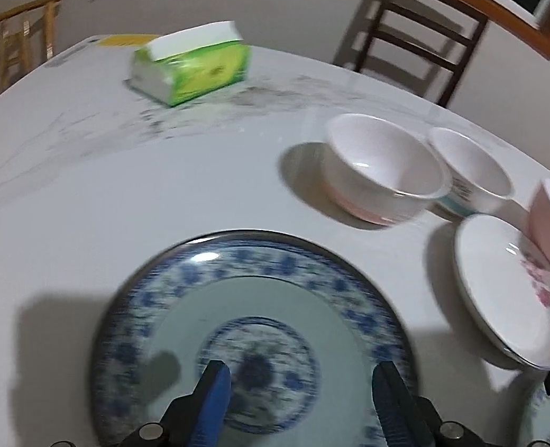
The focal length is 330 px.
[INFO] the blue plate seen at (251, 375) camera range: 174 millimetres.
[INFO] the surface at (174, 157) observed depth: 301 millimetres.
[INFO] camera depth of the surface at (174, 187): 274 millimetres.
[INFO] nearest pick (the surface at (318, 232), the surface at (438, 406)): The surface at (438, 406).
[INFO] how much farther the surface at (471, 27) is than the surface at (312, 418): 677 millimetres.
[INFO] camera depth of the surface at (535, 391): 174 millimetres.
